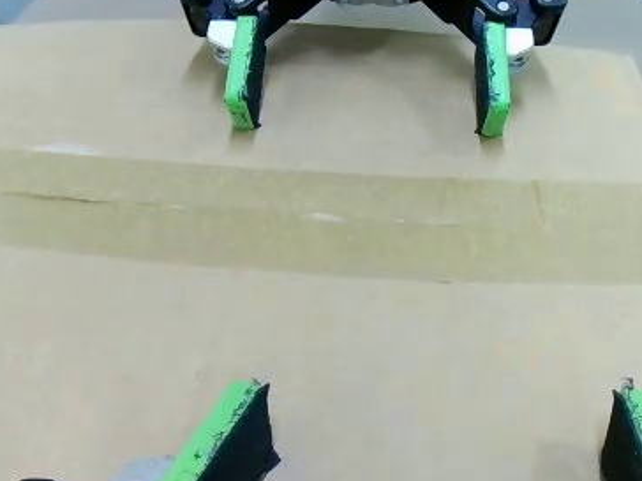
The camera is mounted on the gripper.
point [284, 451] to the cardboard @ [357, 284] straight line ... 0.05 m.
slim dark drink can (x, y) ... Can't see any slim dark drink can.
